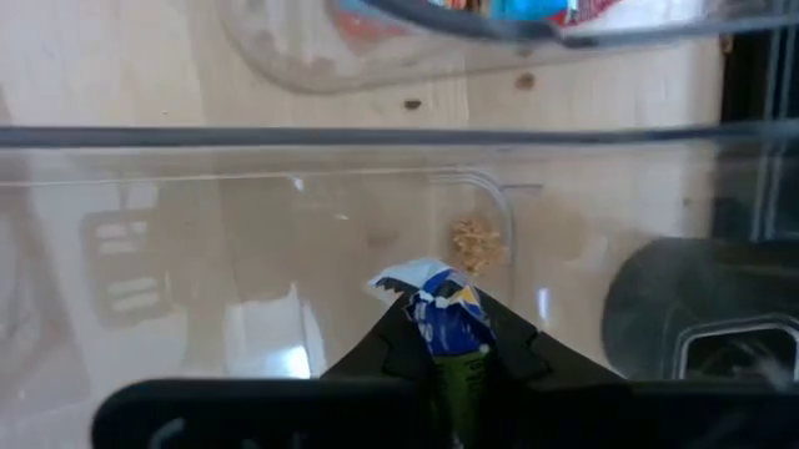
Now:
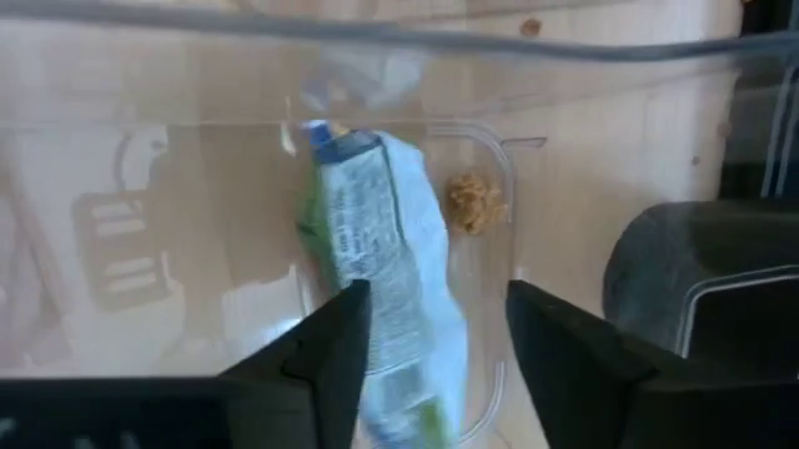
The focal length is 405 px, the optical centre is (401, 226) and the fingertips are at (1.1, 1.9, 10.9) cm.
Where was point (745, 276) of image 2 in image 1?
[732, 323]
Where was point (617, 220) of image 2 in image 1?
[613, 258]
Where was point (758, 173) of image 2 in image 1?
[746, 220]
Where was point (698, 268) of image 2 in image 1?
[688, 314]
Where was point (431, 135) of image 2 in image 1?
[432, 183]
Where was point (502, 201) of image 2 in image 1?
[502, 243]
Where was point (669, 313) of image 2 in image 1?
[665, 353]
